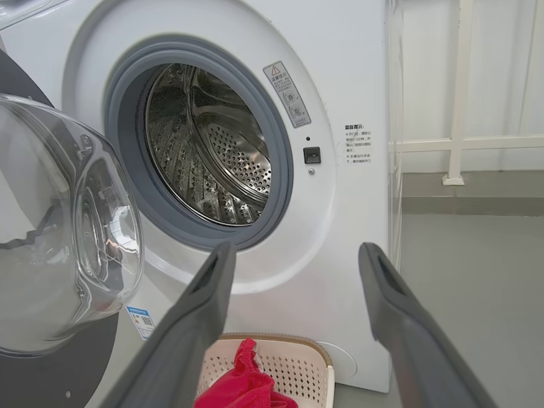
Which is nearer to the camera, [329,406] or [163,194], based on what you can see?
[329,406]

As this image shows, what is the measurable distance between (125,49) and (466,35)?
40.72 inches

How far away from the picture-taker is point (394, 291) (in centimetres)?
8.2

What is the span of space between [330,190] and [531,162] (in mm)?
1240

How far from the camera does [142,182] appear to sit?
603 mm

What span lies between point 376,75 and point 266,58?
138 millimetres

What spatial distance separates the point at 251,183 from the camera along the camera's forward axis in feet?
2.852

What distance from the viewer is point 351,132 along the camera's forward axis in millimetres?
373

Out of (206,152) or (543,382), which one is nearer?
(543,382)

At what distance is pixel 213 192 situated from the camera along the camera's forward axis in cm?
85.4

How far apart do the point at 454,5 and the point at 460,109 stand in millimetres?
351

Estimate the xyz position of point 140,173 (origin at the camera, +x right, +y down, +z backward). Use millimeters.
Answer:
(-248, -55, -601)

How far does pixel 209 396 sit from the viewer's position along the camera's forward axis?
52.6 centimetres

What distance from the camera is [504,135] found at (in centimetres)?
116.8

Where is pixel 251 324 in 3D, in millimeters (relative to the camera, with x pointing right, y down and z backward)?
(-40, 235, -590)

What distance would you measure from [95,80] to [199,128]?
0.387m

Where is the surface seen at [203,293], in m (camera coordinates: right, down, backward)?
(-0.019, 0.025, -0.085)

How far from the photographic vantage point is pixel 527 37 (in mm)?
1036

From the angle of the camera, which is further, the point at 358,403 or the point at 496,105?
the point at 496,105

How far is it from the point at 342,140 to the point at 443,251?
774 millimetres

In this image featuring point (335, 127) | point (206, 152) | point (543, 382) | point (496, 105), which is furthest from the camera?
point (496, 105)

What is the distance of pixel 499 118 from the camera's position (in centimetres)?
115.8

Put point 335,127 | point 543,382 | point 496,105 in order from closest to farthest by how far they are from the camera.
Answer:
point 335,127
point 543,382
point 496,105
